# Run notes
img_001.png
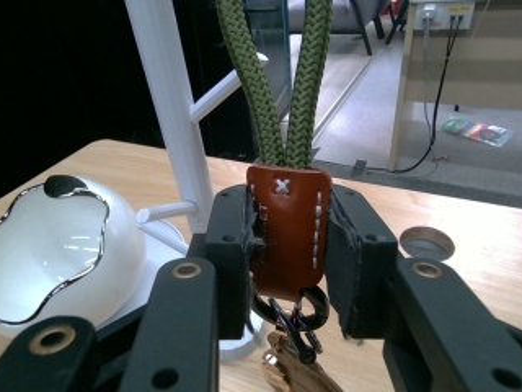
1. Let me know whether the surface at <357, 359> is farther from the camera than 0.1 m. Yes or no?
yes
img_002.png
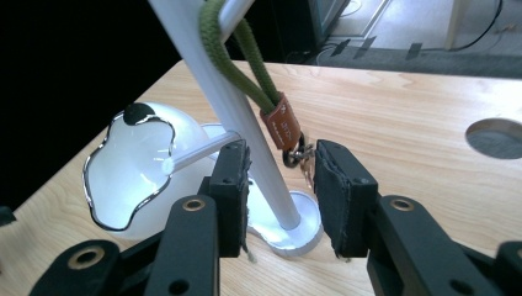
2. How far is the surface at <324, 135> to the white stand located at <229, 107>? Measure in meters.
0.195 m
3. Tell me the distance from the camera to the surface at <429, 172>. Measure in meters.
0.242 m
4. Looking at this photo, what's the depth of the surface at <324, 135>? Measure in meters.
0.310 m
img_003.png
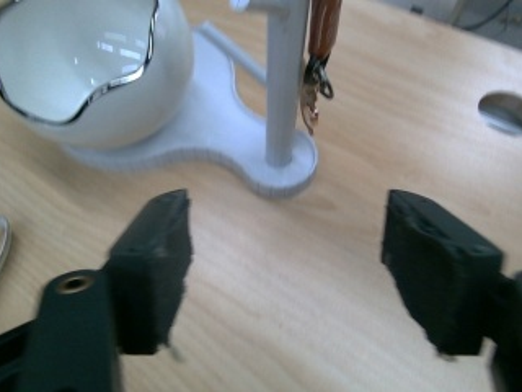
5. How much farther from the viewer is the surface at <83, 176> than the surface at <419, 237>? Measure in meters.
0.194 m
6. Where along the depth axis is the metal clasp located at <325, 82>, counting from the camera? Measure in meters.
0.197 m
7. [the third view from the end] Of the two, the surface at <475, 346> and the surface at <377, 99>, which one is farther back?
the surface at <377, 99>
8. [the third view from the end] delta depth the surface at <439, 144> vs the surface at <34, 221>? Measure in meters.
1.426 m
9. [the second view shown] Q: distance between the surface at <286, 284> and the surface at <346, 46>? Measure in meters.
1.608 m
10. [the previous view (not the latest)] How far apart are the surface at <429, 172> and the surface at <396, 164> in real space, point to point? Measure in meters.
0.027 m
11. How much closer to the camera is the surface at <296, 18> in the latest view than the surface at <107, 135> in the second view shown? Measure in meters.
0.125 m
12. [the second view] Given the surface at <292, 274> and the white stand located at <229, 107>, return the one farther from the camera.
the surface at <292, 274>
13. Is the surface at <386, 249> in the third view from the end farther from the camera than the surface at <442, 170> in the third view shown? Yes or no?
no
